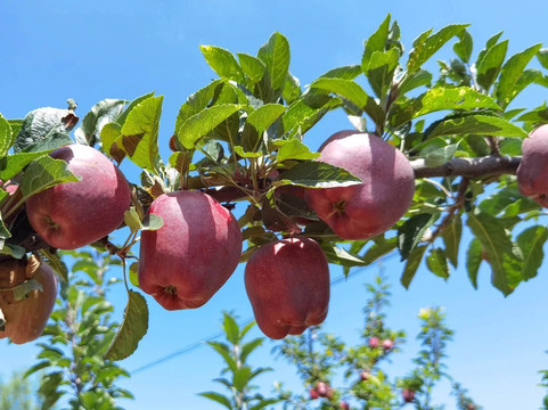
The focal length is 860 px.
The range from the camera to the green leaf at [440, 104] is 66.3 centimeters.
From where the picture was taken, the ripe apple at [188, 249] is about 58.4 centimeters away.
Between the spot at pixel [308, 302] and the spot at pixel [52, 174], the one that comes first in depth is the spot at pixel [52, 174].
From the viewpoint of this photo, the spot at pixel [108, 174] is 57.9 centimeters away.
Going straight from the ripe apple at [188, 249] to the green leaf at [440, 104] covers 22.9 centimeters.
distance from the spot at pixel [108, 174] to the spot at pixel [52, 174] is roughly 4.5 centimeters
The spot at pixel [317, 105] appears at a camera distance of 66.6 centimeters.
